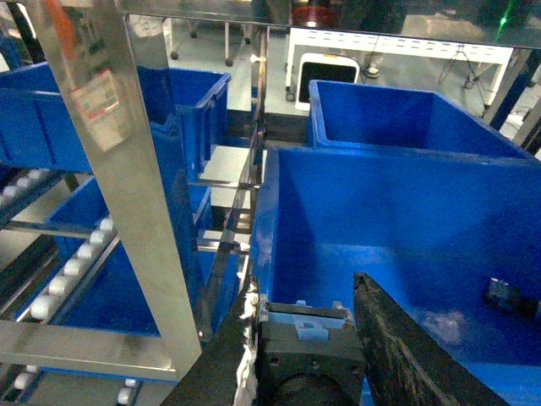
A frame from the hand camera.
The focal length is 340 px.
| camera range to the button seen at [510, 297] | 46.6 cm |
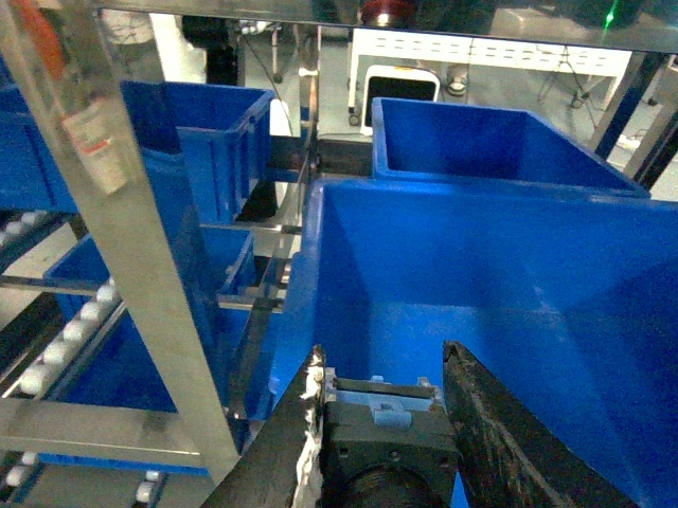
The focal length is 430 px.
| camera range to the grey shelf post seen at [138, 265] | 20.9 cm |
